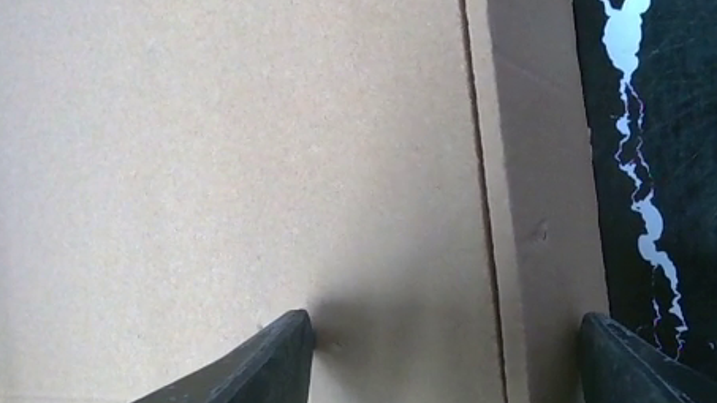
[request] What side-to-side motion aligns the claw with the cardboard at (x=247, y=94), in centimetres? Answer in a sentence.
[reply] The left/right displacement of the cardboard at (x=247, y=94) relative to the tool tip is 5.0 centimetres to the left.
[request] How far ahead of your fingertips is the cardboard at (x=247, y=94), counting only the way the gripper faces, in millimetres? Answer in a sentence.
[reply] Ignoring sideways offset, the cardboard at (x=247, y=94) is ahead of the fingertips along the gripper's axis by 49 millimetres.
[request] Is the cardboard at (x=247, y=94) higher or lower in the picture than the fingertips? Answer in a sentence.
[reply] The cardboard at (x=247, y=94) is higher in the picture.
